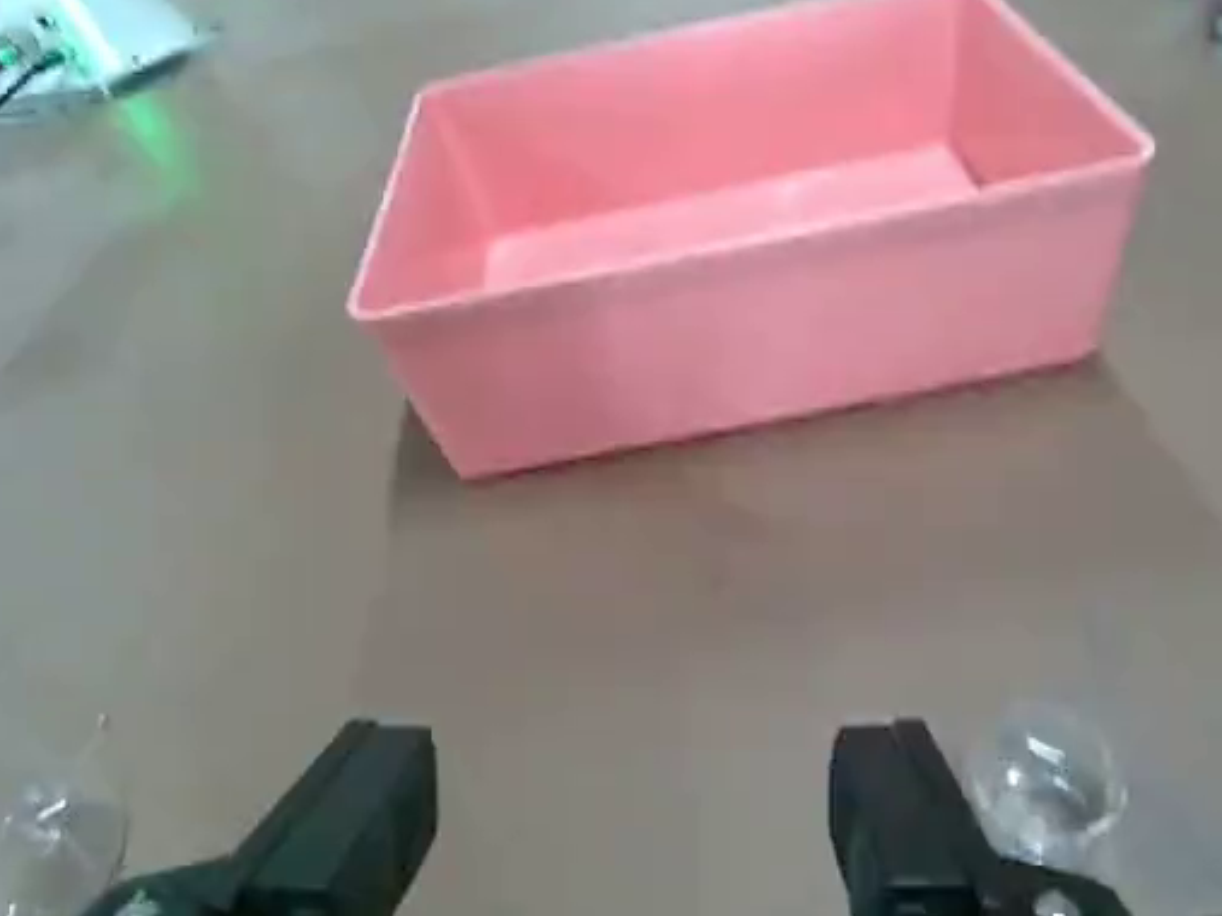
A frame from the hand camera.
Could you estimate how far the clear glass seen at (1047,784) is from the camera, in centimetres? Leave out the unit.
28.8
